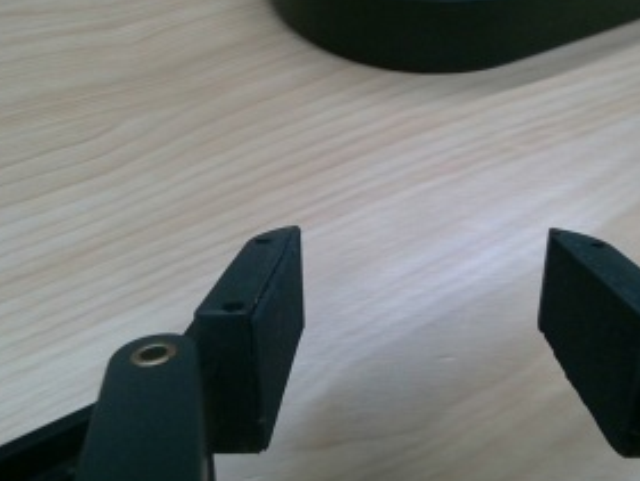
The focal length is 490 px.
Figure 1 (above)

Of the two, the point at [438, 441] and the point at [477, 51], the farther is the point at [477, 51].
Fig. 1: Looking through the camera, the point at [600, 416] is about 7.6 cm away.
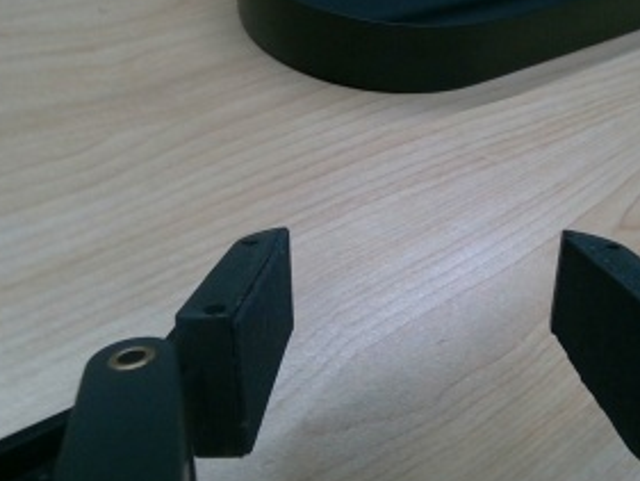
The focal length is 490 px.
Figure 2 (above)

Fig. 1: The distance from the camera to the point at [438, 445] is 11.7 cm.
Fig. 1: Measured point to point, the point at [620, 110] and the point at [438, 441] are 14.6 cm apart.
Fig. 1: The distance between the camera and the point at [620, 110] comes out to 17.8 cm.
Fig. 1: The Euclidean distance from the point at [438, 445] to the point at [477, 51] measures 14.7 cm.
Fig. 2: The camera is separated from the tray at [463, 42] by 19.7 cm.
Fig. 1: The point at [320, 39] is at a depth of 20.2 cm.
